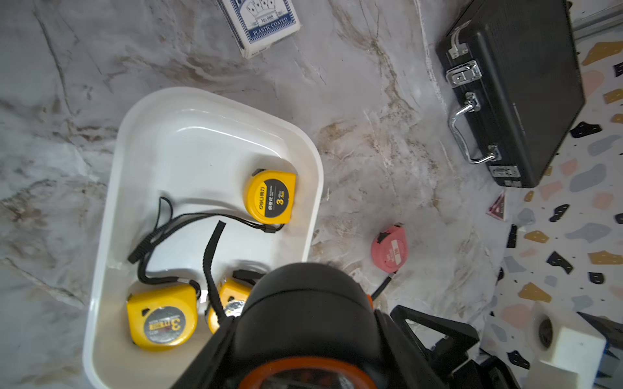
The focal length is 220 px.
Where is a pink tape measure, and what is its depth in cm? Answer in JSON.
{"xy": [389, 249], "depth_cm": 32.6}
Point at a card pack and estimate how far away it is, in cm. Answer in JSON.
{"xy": [266, 23], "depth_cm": 21.7}
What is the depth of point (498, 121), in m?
0.335
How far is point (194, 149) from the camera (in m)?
0.224
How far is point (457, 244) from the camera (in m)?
0.421
